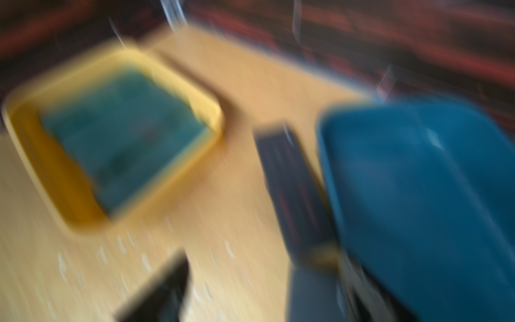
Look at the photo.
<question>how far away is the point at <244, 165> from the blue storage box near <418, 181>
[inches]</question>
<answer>11.1</answer>
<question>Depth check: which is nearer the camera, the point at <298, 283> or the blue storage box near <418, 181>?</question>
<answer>point at <298, 283></answer>
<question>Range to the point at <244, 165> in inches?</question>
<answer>12.7</answer>
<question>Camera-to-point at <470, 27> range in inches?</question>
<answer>10.5</answer>
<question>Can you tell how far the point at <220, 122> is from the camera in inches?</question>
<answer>10.8</answer>
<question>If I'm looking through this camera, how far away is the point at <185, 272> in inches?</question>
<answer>3.6</answer>
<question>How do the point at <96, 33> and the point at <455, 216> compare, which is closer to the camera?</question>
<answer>point at <455, 216></answer>
